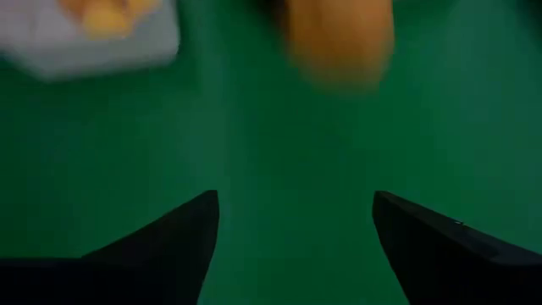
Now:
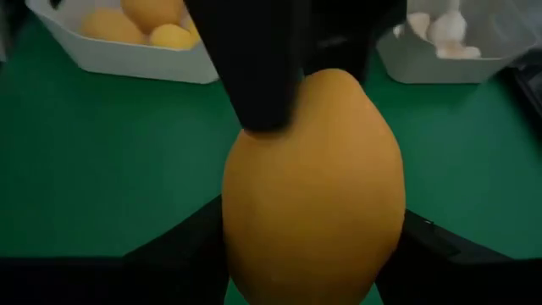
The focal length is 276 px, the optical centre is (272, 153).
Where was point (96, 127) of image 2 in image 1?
[62, 143]
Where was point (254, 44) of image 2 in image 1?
moved
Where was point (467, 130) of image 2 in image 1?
[448, 52]
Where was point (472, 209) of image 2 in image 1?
[460, 137]
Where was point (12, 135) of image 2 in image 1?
out of view
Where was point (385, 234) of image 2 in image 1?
on the gripper
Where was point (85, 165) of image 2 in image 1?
[61, 183]
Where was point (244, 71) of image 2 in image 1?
moved
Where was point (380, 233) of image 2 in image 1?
on the gripper
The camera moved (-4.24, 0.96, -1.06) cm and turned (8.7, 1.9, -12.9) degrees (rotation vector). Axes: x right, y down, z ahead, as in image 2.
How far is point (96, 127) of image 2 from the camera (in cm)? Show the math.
Match in image 1: (62, 143)
Lens distortion: small
Without the rotation = (62, 143) rotated by (-8.7, -1.9, 12.9) degrees = (52, 136)
Shift in x = 52 − 96 = -44 px
Pixels from centre = 52 − 272 = -220 px
Depth = (focal length × move right − pixels from centre × move ahead) ÷ shift = (276 × (-4.24) − (-220) × (-1.06)) ÷ (-44) = (-1170.24 − 233.2) ÷ (-44) = -1403.44 ÷ (-44) = 31.9 cm
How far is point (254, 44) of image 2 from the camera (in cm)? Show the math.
Match in image 1: it moved, so can't triangulate
Estimated depth ≈ 5.5 cm
